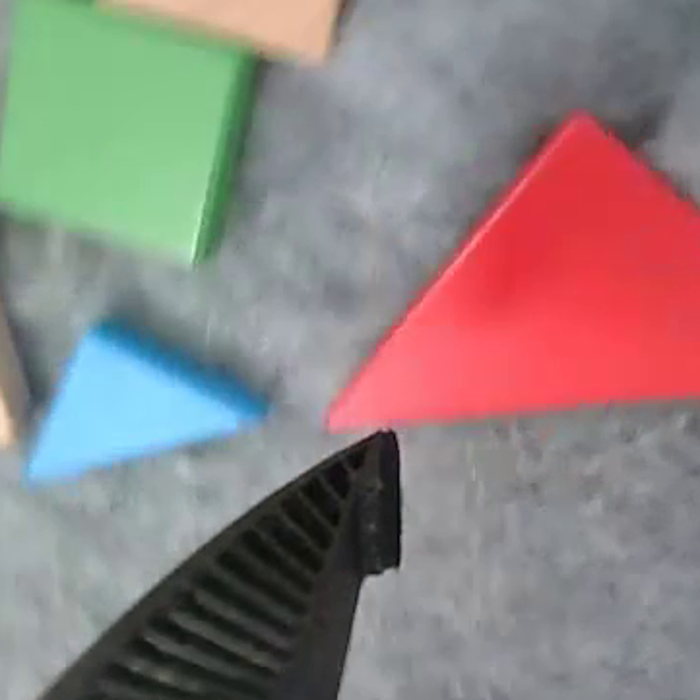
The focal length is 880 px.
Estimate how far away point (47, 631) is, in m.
0.188
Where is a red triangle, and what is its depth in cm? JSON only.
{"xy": [594, 291], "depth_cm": 14.8}
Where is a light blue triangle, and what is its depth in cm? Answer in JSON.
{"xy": [132, 398], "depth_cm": 15.7}
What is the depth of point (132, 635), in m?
0.087
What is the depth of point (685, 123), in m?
0.143
